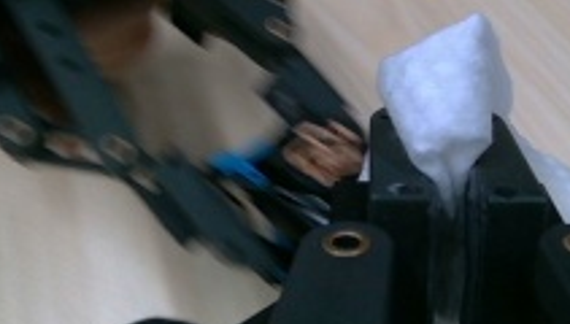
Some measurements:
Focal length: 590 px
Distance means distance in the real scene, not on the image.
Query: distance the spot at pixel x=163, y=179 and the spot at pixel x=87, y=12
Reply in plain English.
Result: It's about 2.8 inches.
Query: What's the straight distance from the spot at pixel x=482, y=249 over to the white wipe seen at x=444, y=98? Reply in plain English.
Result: Just about 1.0 inches.
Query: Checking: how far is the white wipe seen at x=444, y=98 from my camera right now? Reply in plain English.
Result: That's 3.4 inches.
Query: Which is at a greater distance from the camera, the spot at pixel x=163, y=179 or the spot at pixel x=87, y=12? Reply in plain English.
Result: The spot at pixel x=87, y=12 is further.
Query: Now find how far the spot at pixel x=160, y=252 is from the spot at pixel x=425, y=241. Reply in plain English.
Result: It's about 5.9 inches.
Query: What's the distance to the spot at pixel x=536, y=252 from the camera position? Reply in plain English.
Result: Close to 2.8 inches.
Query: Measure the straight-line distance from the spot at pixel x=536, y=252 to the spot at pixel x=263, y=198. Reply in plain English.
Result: I get 3.4 inches.
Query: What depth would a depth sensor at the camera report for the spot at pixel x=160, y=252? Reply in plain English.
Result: The spot at pixel x=160, y=252 sits about 8.3 inches away.
